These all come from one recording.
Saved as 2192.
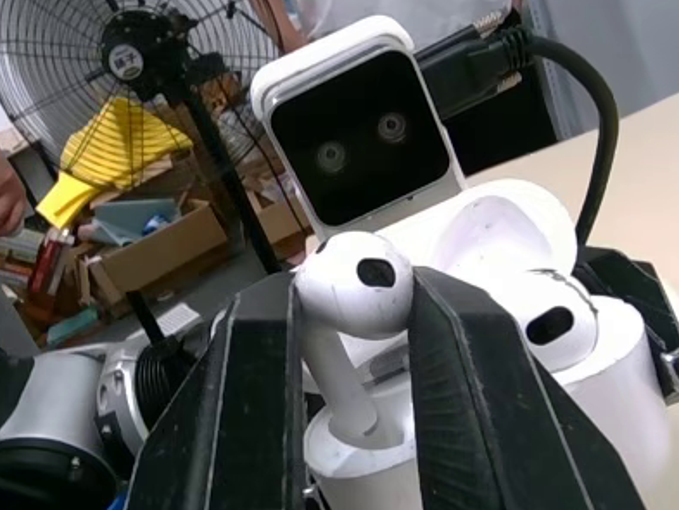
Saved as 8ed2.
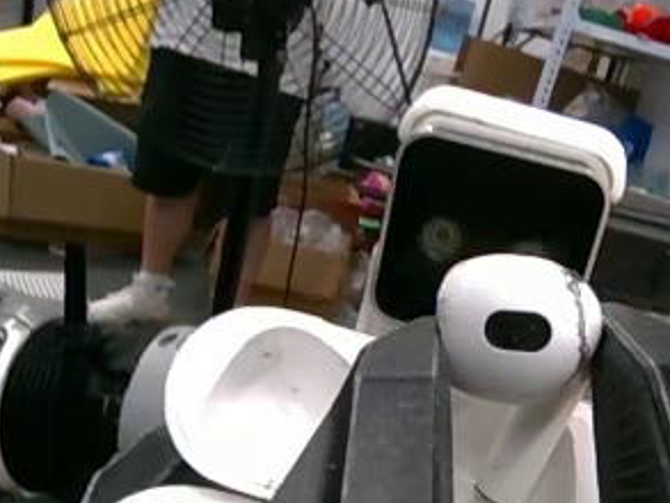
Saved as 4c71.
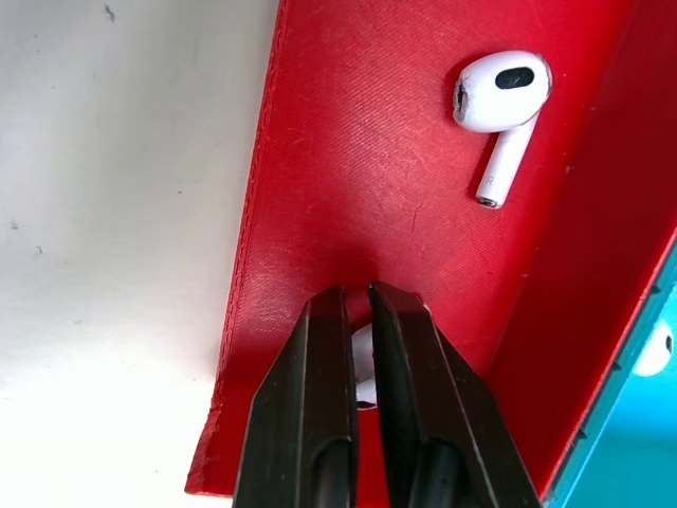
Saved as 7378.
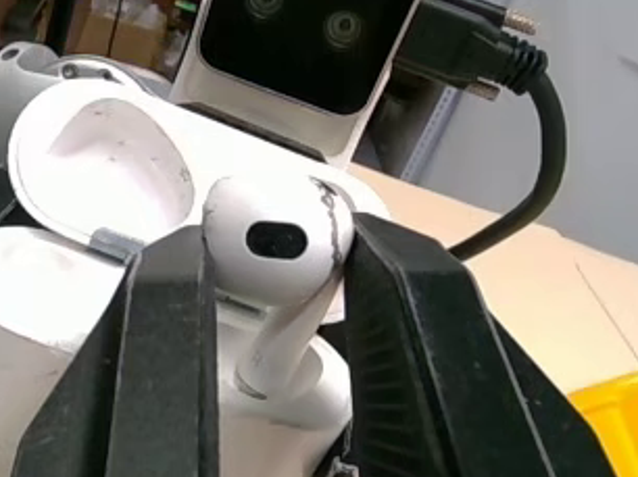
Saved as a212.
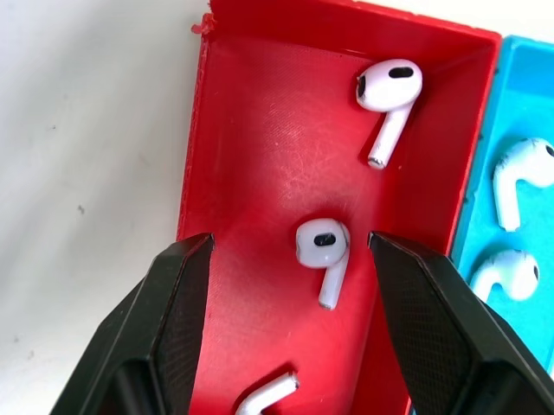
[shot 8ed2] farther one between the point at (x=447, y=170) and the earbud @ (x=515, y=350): the point at (x=447, y=170)
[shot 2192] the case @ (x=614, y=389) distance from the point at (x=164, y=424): 89 millimeters
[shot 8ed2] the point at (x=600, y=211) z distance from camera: 165 millimeters
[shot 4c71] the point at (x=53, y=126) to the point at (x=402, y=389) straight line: 89 millimeters
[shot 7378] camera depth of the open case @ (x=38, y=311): 111 millimeters
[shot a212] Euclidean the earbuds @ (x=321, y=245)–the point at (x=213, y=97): 61 millimeters
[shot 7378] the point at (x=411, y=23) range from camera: 173 millimeters
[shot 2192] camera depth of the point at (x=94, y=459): 280 millimeters
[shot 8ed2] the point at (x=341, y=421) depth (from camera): 75 millimeters
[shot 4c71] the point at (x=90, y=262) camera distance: 101 millimeters
